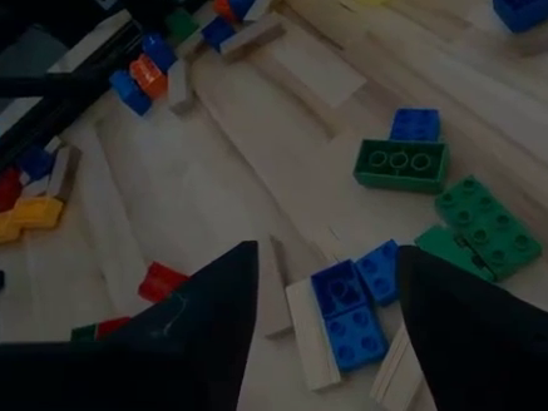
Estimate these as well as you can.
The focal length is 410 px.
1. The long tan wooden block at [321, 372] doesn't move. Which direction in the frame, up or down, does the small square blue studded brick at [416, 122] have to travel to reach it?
Down.
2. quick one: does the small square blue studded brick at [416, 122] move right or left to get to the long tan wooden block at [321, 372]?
Left.
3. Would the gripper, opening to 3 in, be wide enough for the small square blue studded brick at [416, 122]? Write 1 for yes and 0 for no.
1
